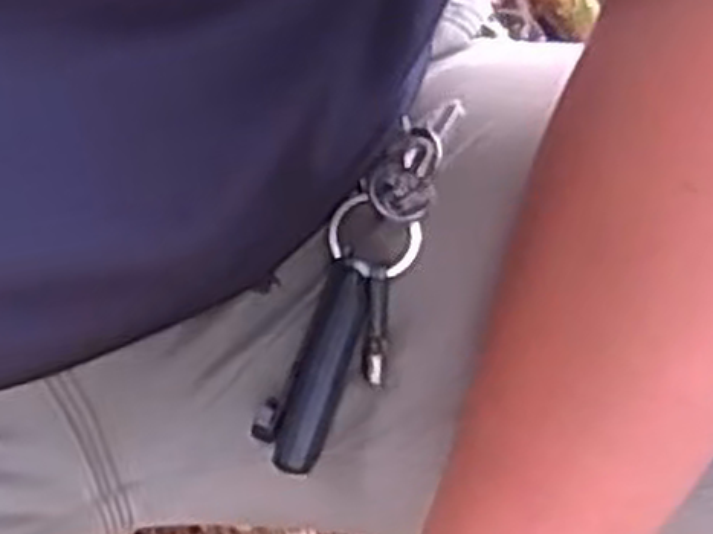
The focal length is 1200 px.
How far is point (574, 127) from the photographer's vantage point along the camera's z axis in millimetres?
318

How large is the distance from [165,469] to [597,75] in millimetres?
198

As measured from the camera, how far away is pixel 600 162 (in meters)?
0.304

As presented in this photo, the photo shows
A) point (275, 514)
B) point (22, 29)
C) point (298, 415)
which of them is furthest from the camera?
point (275, 514)

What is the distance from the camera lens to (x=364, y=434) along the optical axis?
39.8cm

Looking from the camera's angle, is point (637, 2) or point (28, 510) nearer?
point (637, 2)

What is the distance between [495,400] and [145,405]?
13.2cm

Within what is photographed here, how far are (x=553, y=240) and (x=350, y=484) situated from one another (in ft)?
0.444

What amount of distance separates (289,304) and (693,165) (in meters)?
0.151

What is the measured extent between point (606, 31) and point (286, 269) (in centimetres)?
12.9

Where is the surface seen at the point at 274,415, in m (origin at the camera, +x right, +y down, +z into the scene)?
(-0.027, 0.049, 0.390)

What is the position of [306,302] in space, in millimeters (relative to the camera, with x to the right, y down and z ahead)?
(-17, 12, 394)

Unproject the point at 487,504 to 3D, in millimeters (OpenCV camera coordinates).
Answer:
(34, 62, 311)

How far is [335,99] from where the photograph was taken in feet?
1.123

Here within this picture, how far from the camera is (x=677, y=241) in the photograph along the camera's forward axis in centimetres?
29.1

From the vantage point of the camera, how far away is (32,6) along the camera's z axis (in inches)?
9.59

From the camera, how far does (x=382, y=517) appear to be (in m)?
0.412

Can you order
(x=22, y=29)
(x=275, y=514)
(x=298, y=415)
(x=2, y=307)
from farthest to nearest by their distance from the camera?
(x=275, y=514) > (x=298, y=415) > (x=2, y=307) > (x=22, y=29)

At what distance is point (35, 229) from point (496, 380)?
0.125 meters

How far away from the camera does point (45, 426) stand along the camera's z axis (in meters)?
0.384

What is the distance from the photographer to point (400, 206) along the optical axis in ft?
1.284

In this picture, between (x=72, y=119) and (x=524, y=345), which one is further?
(x=524, y=345)

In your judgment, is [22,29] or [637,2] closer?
[22,29]
